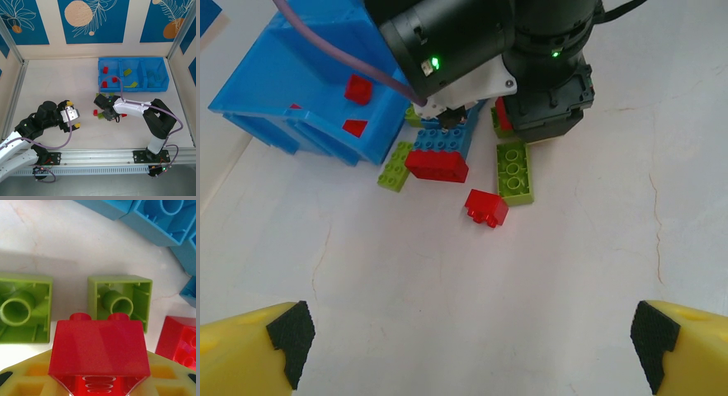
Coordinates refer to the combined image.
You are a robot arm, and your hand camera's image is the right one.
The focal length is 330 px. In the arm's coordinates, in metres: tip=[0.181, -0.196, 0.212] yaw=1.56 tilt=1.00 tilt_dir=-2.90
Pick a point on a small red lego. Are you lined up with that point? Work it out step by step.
Small red lego: pixel (486, 207)
Where the gripper would land if it went straight down: (562, 353)
Offset right in the picture ≈ -0.046 m
Offset up in the picture ≈ 0.122 m
Picture right, in the arm's axes = (cos(yaw), sin(yaw)) = (cos(1.56), sin(1.56)) = (0.011, 1.000)
Picture up, in the arm's axes = (-sin(yaw), cos(yaw)) = (-1.000, 0.011)
Move = offset right × picture right + offset up × picture up = -0.046 × (0.011, 1.000) + 0.122 × (-1.000, 0.011) = (-0.123, -0.045) m
New position = tip + move = (0.181, -0.196) + (-0.123, -0.045) = (0.058, -0.241) m
Distance to move = √((-0.123)² + (-0.045)²) = 0.131 m
Lined up (within 0.02 m)? 0.131 ≥ 0.02, so no
